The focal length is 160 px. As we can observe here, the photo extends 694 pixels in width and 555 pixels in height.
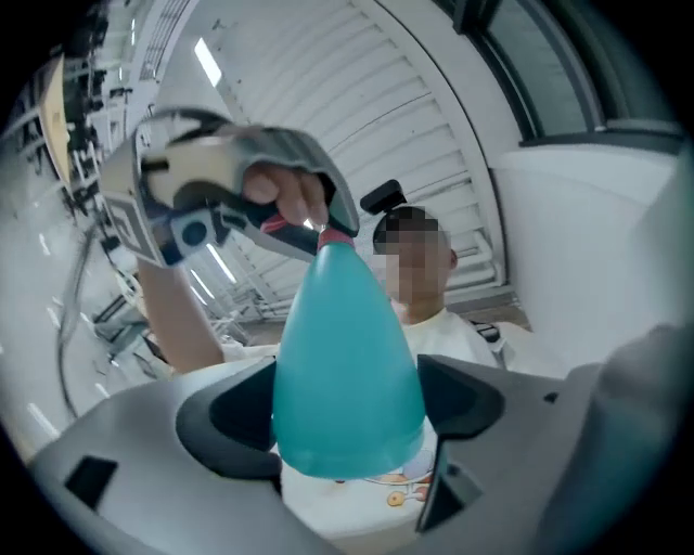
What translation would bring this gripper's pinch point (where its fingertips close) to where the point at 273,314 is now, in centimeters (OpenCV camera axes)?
(-153.8, 75.5, 316.5)

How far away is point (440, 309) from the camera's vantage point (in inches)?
11.12

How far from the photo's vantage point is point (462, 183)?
3.956ft

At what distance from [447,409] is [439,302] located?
257 millimetres

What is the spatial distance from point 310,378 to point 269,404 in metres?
0.042

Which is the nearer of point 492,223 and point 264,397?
point 264,397

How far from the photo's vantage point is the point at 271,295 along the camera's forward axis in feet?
11.576

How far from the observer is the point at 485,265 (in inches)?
50.38

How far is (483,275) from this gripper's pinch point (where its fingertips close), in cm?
179.9

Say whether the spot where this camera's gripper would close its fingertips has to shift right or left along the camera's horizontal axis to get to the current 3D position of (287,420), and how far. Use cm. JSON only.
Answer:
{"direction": "left", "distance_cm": 3.7}

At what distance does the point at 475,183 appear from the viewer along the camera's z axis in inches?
43.52

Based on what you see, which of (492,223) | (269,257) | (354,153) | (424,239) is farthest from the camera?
(269,257)

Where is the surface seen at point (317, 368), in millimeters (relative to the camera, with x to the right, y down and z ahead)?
(-14, 45, 73)

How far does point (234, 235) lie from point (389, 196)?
360.1cm

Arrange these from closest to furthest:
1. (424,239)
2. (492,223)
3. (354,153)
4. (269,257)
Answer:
(424,239)
(492,223)
(354,153)
(269,257)

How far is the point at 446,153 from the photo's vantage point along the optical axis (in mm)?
1117

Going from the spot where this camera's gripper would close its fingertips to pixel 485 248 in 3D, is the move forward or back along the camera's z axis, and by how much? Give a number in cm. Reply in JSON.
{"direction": "forward", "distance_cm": 107.9}

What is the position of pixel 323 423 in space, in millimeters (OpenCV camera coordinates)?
(-10, 67, 59)

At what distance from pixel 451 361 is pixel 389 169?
1760 mm

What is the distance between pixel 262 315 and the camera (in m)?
3.539

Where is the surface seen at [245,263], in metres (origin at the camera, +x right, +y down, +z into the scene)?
(-2.122, -0.280, 3.152)

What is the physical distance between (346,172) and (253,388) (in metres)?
1.908

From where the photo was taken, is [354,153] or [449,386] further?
[354,153]

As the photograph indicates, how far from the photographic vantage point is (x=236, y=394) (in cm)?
6.0

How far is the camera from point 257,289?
10.898 ft

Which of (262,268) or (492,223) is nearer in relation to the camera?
(492,223)

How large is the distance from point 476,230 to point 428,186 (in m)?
0.654
